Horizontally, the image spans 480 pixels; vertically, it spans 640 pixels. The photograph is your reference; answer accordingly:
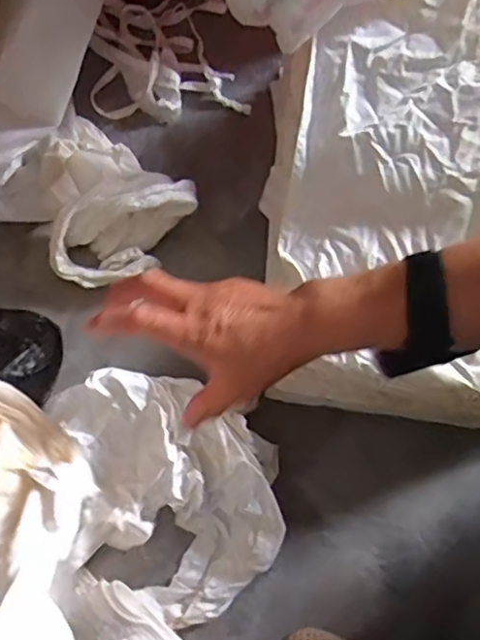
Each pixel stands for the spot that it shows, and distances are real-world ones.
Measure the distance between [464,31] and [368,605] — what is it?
566mm

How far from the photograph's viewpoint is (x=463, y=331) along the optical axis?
0.384 meters

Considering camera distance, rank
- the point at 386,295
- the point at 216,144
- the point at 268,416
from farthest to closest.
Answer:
the point at 216,144 > the point at 268,416 > the point at 386,295

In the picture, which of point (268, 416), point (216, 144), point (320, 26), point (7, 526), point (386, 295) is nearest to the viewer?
point (7, 526)

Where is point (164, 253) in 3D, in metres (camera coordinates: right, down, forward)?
(-0.088, -0.077, 0.698)

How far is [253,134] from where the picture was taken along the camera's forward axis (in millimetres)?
729

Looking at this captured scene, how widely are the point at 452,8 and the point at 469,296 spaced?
35.1 cm

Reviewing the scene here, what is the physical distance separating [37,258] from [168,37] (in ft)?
1.059

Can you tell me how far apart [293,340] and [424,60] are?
13.28 inches

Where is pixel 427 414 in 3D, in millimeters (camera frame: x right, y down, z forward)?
(193, 98, 625)

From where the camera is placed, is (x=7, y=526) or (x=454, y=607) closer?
(x=7, y=526)

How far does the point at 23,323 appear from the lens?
645mm

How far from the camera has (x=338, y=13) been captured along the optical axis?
560mm

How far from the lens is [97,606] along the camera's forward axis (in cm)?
52.9

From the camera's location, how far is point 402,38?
1.925ft

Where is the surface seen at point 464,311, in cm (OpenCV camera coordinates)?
(13.9, -0.5, 37.4)

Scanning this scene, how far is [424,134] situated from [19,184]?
1.449 ft

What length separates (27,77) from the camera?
1.925 feet

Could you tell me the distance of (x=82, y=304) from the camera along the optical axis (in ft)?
2.134

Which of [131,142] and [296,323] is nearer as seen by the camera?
[296,323]

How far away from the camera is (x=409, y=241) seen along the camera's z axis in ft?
1.833

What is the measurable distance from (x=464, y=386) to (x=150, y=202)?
349 mm
